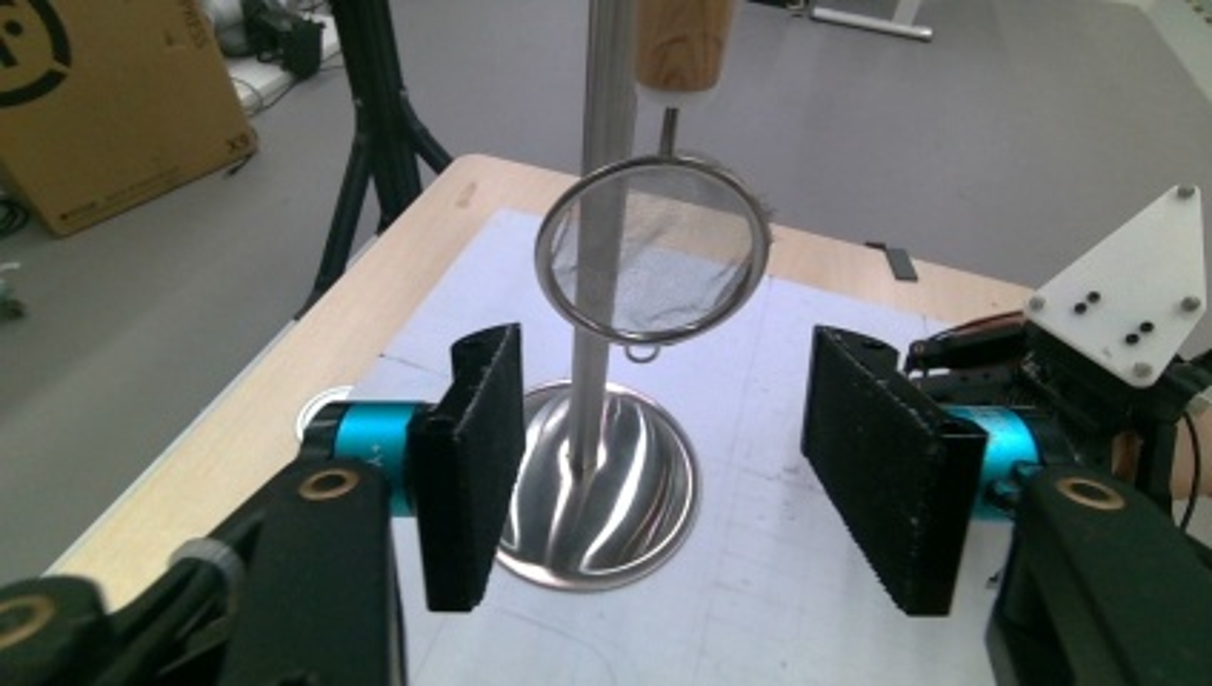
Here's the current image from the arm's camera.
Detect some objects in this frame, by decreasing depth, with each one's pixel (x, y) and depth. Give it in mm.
cardboard box: [107, 107]; 1361 mm
metal stand: [390, 138]; 1269 mm
small black object: [898, 261]; 573 mm
metal stand: [607, 493]; 378 mm
mesh strainer: [653, 250]; 187 mm

